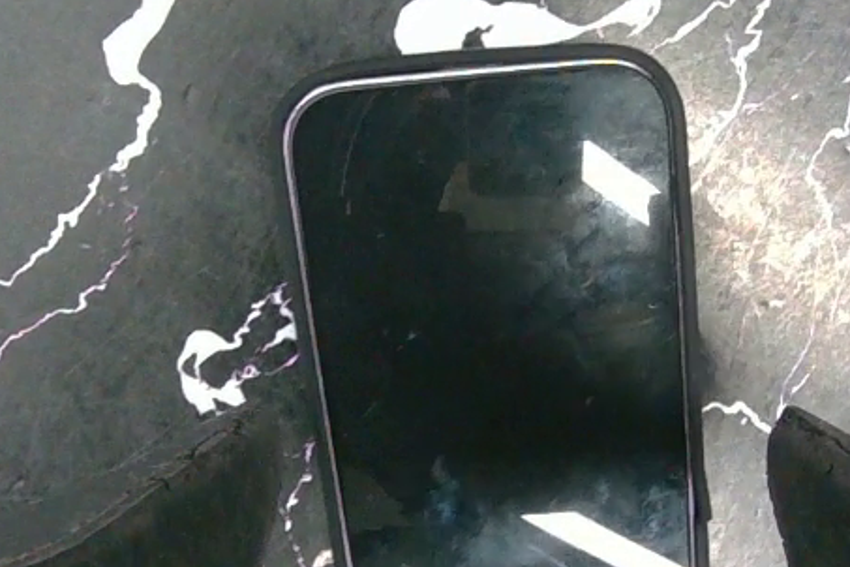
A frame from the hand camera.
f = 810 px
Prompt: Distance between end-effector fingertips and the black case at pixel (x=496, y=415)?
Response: Approximately 0.8 centimeters.

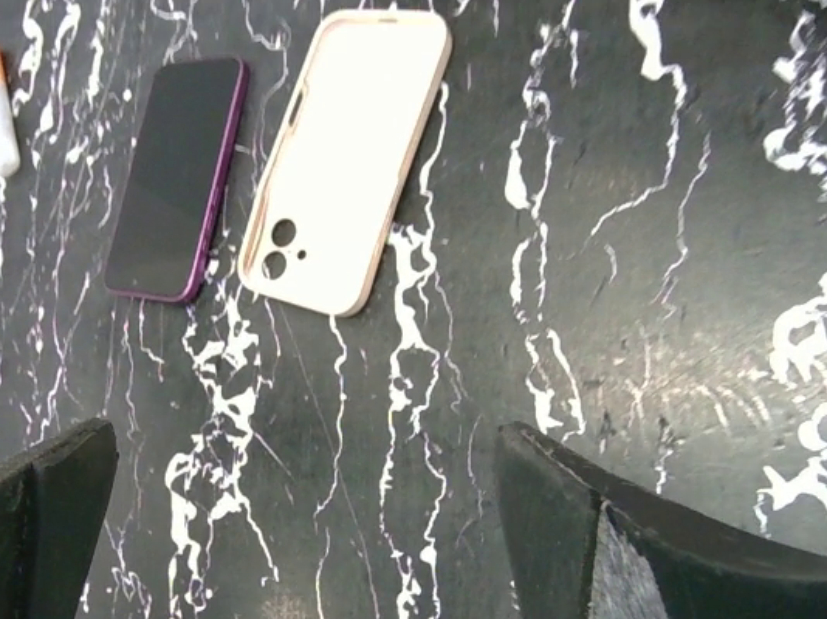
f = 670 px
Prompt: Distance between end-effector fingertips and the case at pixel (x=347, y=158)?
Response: Approximately 21.9 centimeters.

